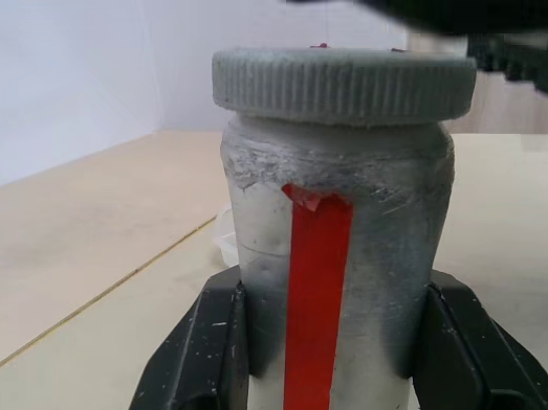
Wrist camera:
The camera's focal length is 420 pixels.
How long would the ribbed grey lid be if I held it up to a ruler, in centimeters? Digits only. 4.2
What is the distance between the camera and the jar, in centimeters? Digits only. 7.2
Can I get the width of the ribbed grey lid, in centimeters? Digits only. 1.1
